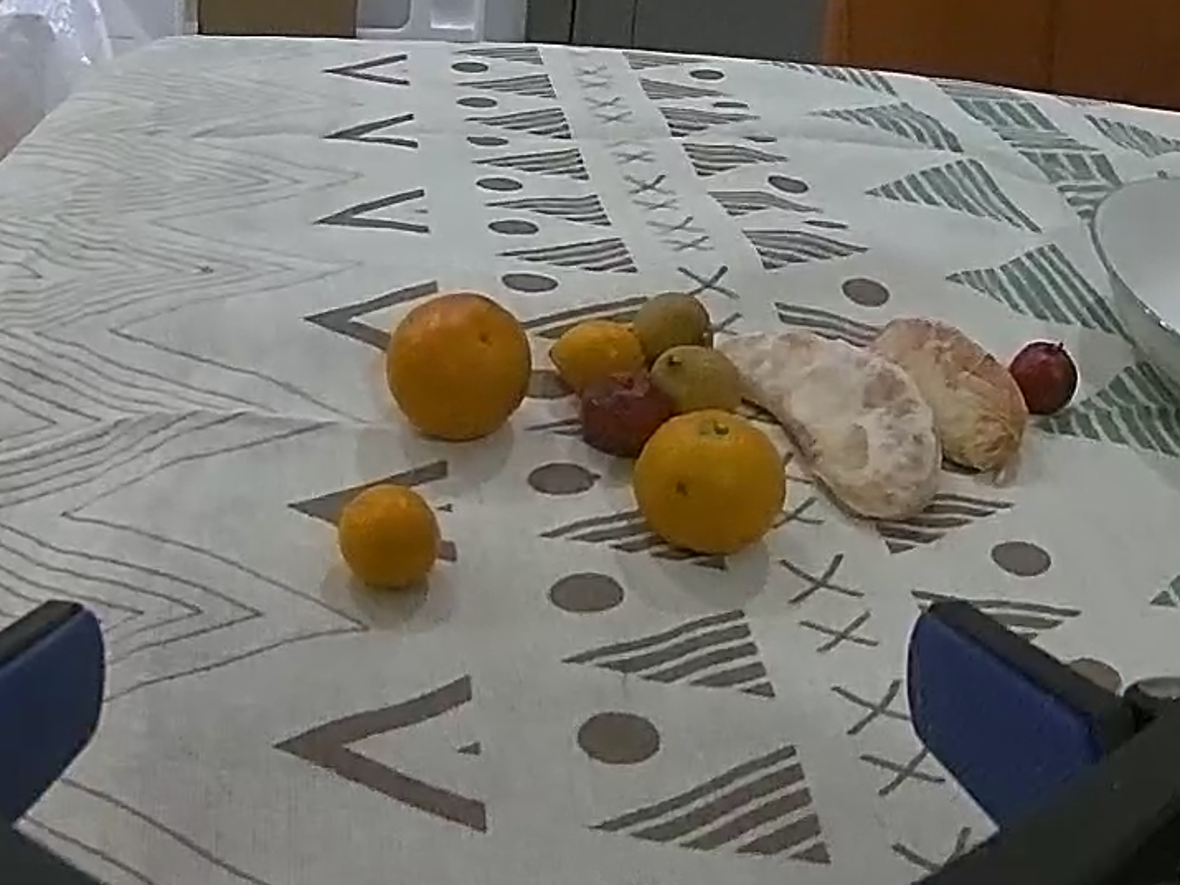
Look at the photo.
> In the photo, is the small orange at 462,354 right or left of the red fruit at 1040,369?
Left
> Looking at the gripper camera image, is the small orange at 462,354 wider than 2 cm? Reply YES or NO.
YES
